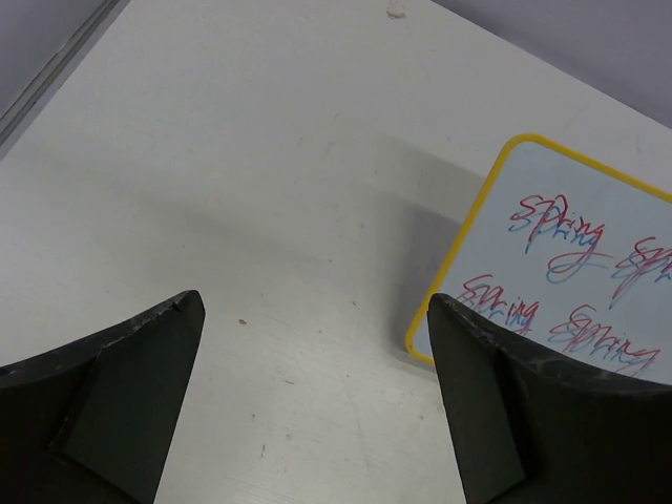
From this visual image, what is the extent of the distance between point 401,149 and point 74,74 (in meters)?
0.345

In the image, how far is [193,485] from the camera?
322mm

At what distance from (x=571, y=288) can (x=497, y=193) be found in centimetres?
11.1

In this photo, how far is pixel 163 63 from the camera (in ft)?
1.405

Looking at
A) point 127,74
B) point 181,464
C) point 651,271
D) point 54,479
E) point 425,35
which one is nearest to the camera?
point 54,479

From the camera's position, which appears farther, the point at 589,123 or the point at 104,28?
the point at 589,123

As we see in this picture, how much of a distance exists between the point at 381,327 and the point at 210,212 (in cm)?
19.7

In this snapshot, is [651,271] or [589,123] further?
[589,123]

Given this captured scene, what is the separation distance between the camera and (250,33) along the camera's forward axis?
1.531 feet

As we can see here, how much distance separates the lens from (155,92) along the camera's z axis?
41.6 centimetres

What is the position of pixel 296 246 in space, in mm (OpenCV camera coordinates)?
(-31, -10, 402)

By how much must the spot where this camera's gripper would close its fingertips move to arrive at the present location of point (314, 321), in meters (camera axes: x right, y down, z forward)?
(-0.007, 0.044, 0.235)

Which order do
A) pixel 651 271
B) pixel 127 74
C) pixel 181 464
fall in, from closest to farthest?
pixel 181 464, pixel 651 271, pixel 127 74

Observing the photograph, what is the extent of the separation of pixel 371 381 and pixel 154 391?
0.295 metres

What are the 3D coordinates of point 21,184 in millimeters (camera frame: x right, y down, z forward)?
(-270, -63, 359)

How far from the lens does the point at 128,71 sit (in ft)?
1.365

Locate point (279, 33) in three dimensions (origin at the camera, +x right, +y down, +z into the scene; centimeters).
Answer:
(-5.6, -26.0, 47.7)

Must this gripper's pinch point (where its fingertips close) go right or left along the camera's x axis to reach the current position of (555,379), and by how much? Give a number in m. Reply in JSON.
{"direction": "right", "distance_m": 0.044}

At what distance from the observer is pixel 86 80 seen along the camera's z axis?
1.322ft

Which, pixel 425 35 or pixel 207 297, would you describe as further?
pixel 425 35

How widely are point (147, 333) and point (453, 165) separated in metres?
0.438

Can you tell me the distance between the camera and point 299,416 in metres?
0.357

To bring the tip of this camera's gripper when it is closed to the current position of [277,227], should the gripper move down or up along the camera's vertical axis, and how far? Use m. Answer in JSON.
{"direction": "up", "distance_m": 0.045}

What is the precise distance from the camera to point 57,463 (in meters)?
0.072

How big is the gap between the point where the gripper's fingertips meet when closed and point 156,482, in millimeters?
72

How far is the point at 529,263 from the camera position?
0.344 meters

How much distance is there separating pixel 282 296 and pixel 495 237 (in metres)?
0.192
